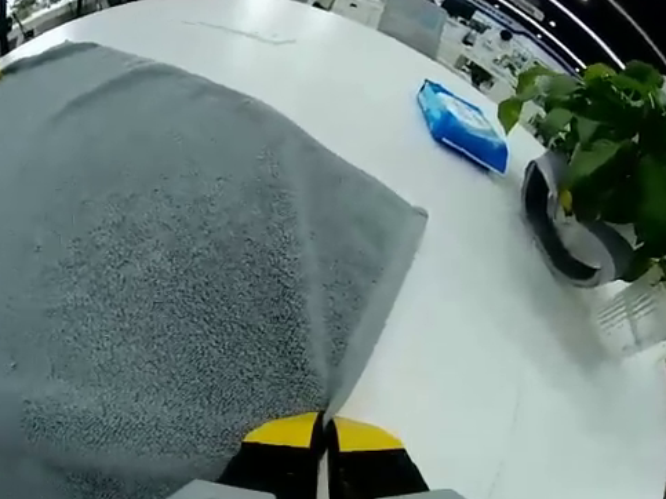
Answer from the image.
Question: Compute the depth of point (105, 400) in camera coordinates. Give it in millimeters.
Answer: 77

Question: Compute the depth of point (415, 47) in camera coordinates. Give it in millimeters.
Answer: 1277

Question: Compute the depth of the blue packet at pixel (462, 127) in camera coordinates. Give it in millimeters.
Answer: 304

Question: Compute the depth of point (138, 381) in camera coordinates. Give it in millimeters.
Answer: 88

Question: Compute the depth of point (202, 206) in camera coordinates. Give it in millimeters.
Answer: 145

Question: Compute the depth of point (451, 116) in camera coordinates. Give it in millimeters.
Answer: 304

